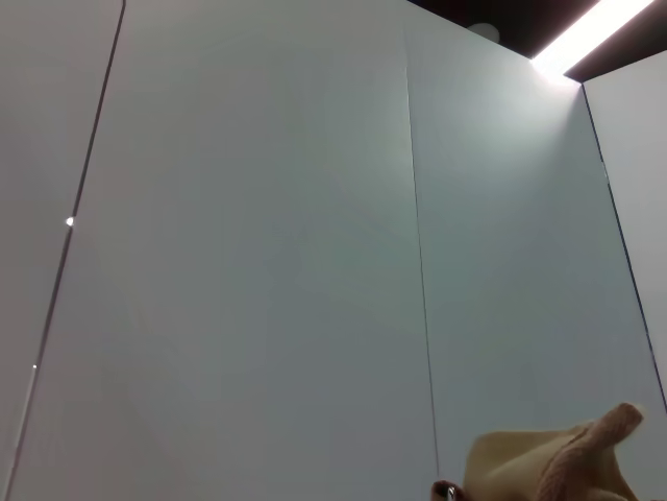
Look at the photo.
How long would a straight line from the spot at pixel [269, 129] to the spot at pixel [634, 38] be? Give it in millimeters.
2296 millimeters

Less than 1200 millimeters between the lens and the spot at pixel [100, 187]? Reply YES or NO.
YES

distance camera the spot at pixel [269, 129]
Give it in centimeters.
69.5 centimeters

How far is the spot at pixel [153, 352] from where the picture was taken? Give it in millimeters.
528 millimeters

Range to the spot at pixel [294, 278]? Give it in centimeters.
63.3 centimeters

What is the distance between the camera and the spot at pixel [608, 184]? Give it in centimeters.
101.6 centimeters

